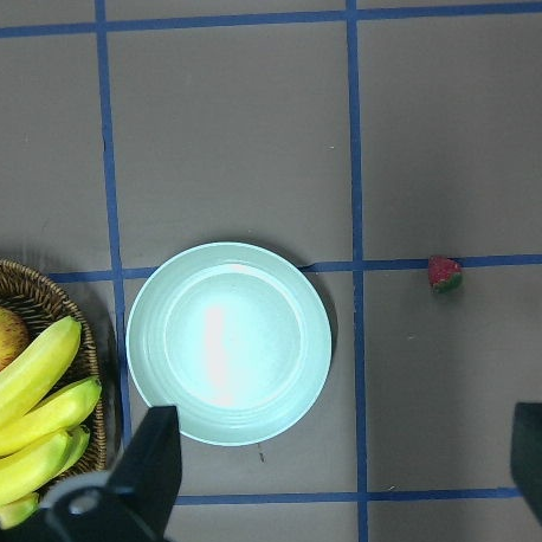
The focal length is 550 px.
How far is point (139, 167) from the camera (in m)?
0.536
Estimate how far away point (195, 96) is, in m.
0.528
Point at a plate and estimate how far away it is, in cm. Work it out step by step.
Location: (228, 342)
Edge pixels: (149, 277), (309, 407)
Apparent span = sqrt((309 - 149)**2 + (407 - 277)**2) = 206 px
Physical span ~ 19.8 cm
Distance from the camera = focal length * physical span / apparent span = 550 * 19.8 / 206 = 52.9 cm
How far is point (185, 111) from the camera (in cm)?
53.0
